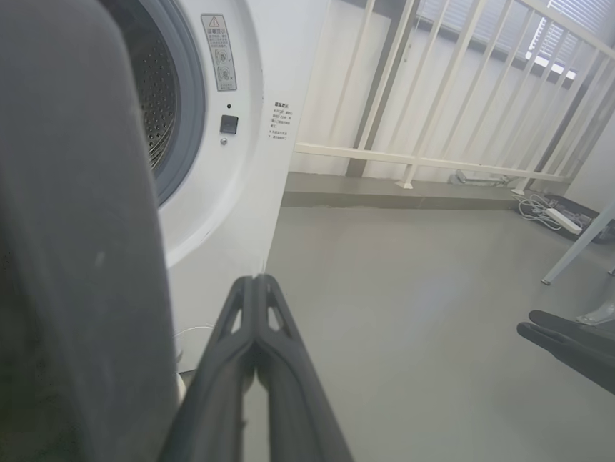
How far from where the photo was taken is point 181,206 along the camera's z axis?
45.9 centimetres

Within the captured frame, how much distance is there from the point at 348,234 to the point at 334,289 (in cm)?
33.3

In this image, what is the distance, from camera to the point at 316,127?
1.332 metres

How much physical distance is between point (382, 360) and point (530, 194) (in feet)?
4.713

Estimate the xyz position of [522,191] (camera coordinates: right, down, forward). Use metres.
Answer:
(1.002, -0.187, 1.776)

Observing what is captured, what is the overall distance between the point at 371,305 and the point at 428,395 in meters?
0.248

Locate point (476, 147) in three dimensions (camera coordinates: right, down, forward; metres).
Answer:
(0.710, -0.353, 1.580)

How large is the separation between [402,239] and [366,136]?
42.9cm

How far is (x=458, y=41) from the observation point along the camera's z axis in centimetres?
131.8

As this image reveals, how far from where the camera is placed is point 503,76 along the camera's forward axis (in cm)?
142.8

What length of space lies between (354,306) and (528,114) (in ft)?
3.971

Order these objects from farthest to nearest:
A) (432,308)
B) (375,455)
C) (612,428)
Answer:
(432,308) → (612,428) → (375,455)

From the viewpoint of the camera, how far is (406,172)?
1.618m

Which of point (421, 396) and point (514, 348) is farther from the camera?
point (514, 348)

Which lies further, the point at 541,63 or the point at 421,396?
the point at 541,63

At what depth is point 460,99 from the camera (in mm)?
1442

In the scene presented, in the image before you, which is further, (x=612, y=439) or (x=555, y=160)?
(x=555, y=160)

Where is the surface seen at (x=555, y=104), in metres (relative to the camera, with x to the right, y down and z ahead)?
(1.004, -0.514, 1.529)

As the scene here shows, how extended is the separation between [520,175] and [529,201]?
0.135 meters

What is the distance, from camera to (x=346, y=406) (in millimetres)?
630

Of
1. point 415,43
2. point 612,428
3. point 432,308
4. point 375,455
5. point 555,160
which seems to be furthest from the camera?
point 555,160

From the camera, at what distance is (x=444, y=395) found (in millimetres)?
712

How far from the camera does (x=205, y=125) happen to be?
1.359 feet
